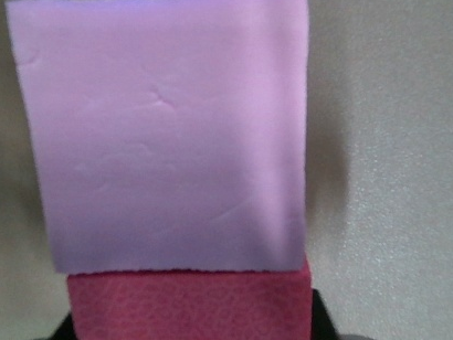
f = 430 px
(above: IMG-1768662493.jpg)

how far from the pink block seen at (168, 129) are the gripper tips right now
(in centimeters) approx. 10 centimeters
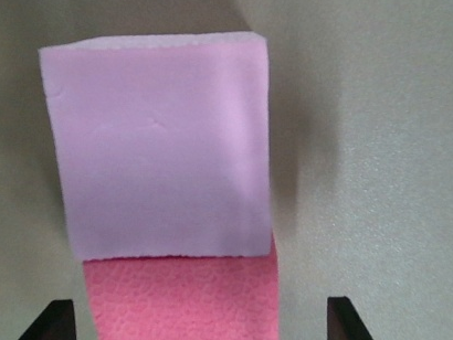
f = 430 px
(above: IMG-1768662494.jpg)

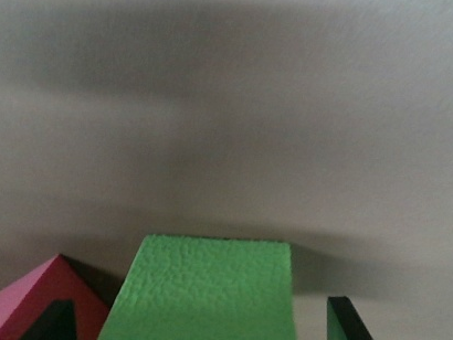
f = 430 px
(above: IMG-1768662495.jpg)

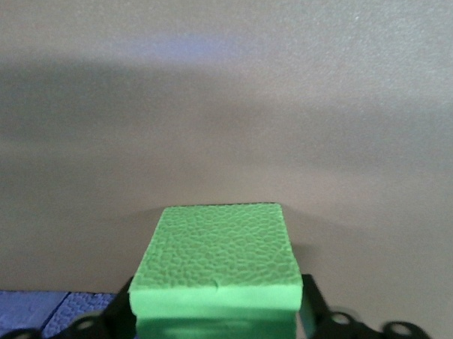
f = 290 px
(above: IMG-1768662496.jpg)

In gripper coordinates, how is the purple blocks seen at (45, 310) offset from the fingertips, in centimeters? left 10 centimeters, then down 1 centimeter, then back 1 centimeter
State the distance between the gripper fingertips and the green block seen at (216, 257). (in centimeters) approx. 6 centimeters
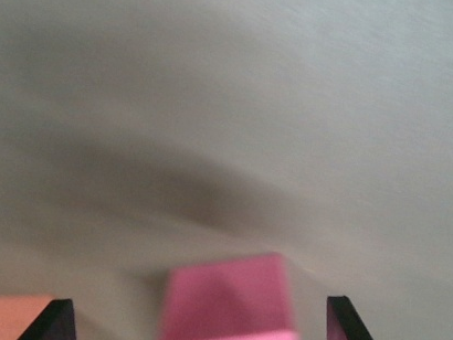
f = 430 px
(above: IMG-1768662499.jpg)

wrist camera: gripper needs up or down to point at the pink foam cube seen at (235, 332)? down
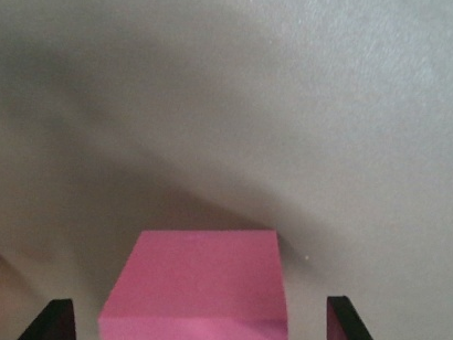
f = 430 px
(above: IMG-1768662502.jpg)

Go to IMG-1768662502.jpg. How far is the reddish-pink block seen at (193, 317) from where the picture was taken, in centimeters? approx. 13 centimeters
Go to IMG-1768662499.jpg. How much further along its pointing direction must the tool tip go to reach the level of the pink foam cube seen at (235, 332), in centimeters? approx. 1 centimeter
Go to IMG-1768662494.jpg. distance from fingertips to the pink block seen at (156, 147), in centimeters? approx. 8 centimeters
